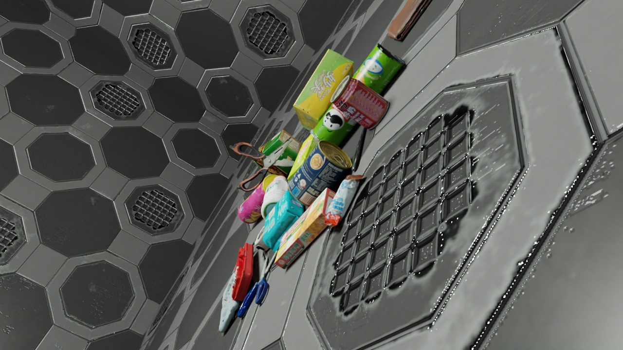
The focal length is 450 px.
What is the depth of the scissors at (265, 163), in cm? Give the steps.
Edges: (232, 148), (287, 148)
Actual size parallel to the image plane: about 15.6 cm
Size in the image = 287 - 232 = 55 px
Distance = focal length * actual size / size in the image = 450 * 15.6 / 55 = 127.6 cm
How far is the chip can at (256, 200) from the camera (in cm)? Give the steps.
Edges: (277, 175), (239, 219)
Actual size parallel to the image plane: about 16.7 cm
Size in the image = sqrt((277 - 239)^2 + (219 - 175)^2) = 58 px
Distance = focal length * actual size / size in the image = 450 * 16.7 / 58 = 129.6 cm
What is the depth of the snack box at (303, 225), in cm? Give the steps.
Edges: (334, 194), (274, 261)
Actual size parallel to the image plane: about 16.4 cm
Size in the image = sqrt((334 - 274)^2 + (261 - 194)^2) = 90 px
Distance = focal length * actual size / size in the image = 450 * 16.4 / 90 = 82.0 cm
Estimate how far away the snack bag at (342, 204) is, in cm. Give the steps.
Edges: (356, 174), (328, 226)
Actual size parallel to the image plane: about 9.5 cm
Size in the image = sqrt((356 - 328)^2 + (226 - 174)^2) = 59 px
Distance = focal length * actual size / size in the image = 450 * 9.5 / 59 = 72.5 cm
